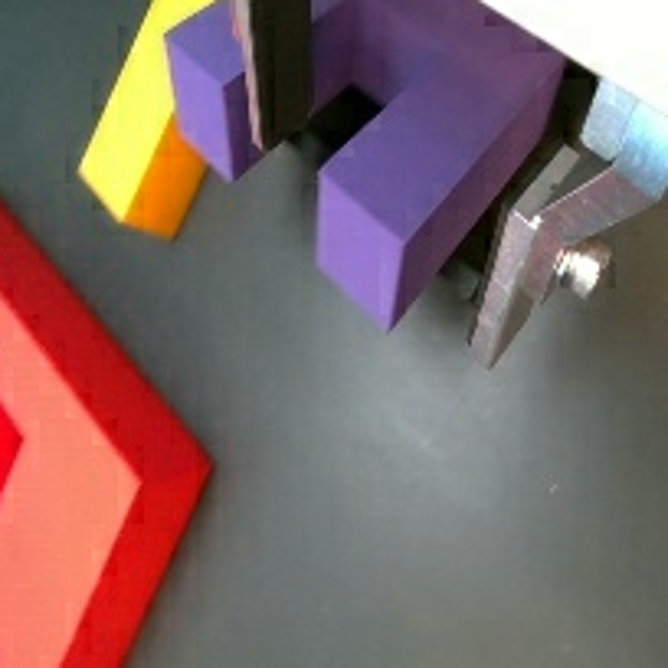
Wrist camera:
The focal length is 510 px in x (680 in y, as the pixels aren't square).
Operator: Tell me the distance from the viewpoint to the surface at [47, 532]. Measure in inches. Leave out the unit.
Robot: 9.0
Operator: How far off is the surface at [27, 21] from the surface at [47, 532]? Measure in inches. Leave out the unit.
Robot: 10.0
Operator: distance between the surface at [407, 368] and the surface at [204, 122]? Measure in inches. Leave out the unit.
Robot: 4.4
Operator: Is the surface at [204, 122] more in the foreground than the surface at [338, 175]? Yes or no?
Robot: No
Operator: Determine the distance from the surface at [338, 201] to the surface at [338, 175]. Measure in inches. Leave out the unit.
Robot: 0.2
Operator: At what distance from the camera does the surface at [538, 365] appear? Measure in inches. Leave out the unit.
Robot: 8.0
